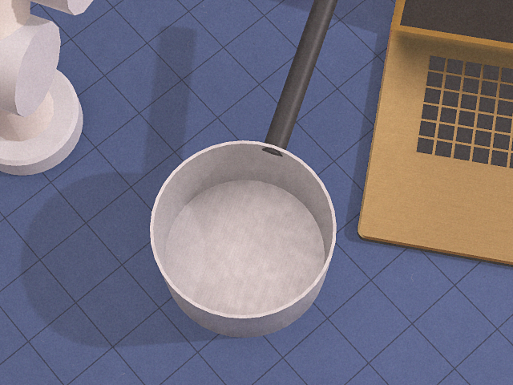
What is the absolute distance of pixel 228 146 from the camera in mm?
972

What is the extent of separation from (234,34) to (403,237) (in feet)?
0.95

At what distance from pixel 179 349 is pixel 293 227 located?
6.53 inches

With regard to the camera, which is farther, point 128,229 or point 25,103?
point 128,229

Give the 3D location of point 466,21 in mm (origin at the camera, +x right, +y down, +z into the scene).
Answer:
(217, -178, 1071)

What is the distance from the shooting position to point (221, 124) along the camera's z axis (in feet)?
3.54

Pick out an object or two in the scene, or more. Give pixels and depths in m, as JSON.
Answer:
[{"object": "pot", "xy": [249, 219], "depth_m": 1.039}]

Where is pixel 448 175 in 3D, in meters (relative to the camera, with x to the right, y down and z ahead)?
(0.194, -0.017, 1.045)

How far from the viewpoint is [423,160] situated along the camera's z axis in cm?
105.1

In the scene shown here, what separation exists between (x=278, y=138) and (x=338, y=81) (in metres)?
0.16

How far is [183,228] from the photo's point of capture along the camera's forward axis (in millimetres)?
1036

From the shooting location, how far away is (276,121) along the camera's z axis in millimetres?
973

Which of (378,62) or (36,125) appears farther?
(378,62)

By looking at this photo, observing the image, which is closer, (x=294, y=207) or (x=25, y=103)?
(x=25, y=103)

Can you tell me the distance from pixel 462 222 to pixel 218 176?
0.811ft

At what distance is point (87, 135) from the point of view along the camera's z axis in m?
1.07

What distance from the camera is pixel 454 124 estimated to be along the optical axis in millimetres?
1064

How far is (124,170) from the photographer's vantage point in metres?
1.06
